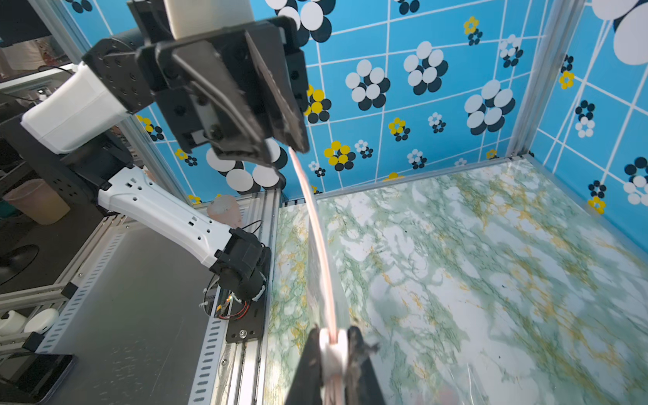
farther from camera (the spot at (128, 81) vs the spot at (381, 321)) = spot at (381, 321)
farther from camera (the spot at (103, 242) vs the spot at (276, 36)) = spot at (103, 242)
the spot at (396, 71) to the spot at (176, 336) dist (millimetres) = 710
